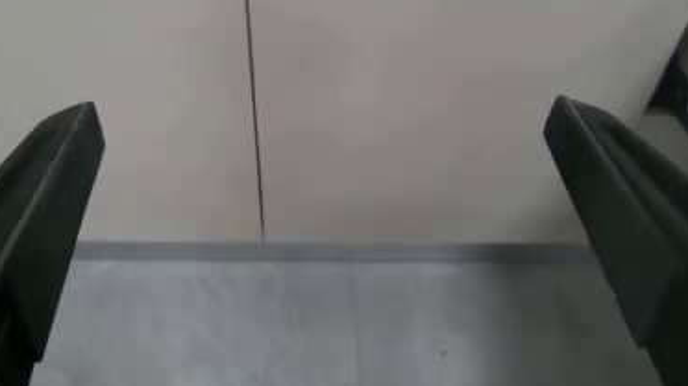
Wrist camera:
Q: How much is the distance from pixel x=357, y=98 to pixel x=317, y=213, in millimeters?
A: about 194mm
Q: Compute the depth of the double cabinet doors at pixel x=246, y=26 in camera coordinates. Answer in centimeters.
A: about 55.3cm
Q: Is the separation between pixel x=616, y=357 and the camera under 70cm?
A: no
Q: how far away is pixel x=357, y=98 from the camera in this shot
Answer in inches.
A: about 24.8in
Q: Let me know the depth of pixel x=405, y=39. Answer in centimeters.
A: about 57.8cm
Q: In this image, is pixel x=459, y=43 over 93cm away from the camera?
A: no
